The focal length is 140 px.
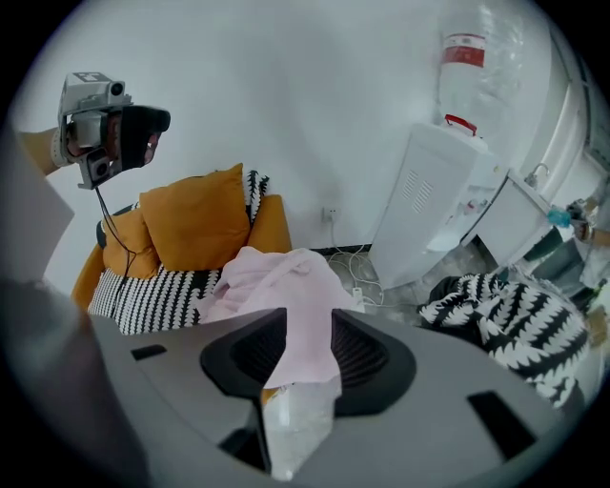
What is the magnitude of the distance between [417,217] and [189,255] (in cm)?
92.0

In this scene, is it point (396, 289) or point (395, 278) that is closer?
point (395, 278)

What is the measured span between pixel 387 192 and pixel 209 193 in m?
0.737

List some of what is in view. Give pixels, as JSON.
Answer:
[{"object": "seat", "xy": [153, 295]}, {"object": "cloth", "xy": [286, 286]}]

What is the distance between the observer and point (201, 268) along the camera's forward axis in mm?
497

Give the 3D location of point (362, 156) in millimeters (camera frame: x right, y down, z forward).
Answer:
(208, -328, 493)

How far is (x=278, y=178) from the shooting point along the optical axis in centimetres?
55.1

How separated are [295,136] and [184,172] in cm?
48.4

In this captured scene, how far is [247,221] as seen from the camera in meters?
0.489

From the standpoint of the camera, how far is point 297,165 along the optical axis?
51.2cm

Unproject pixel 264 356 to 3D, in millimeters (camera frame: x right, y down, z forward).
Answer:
(-27, 71, 72)

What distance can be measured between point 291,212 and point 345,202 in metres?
0.267

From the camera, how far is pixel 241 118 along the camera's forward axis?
358 mm

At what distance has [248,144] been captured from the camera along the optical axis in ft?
1.409

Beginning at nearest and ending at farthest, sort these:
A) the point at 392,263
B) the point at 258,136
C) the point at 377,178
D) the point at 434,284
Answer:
the point at 258,136, the point at 377,178, the point at 392,263, the point at 434,284

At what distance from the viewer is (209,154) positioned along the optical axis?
0.430 m

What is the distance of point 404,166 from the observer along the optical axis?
0.491m

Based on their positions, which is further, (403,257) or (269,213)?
(403,257)
